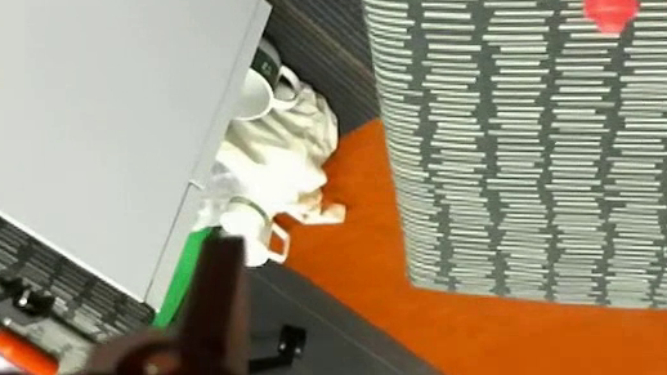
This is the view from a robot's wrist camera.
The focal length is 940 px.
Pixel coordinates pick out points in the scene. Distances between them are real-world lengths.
The estimated distance from the spot at pixel (632, 288) to the spot at pixel (296, 141) is seventy-six centimetres.
A straight line from the spot at pixel (535, 317) to the spot at pixel (639, 197) would be one hundred sixteen centimetres long.
Looking through the camera, the spot at pixel (296, 141) is about one hundred thirty-three centimetres away.
Relative to the camera, the spot at pixel (308, 317) sits at a depth of one hundred seventy-nine centimetres.
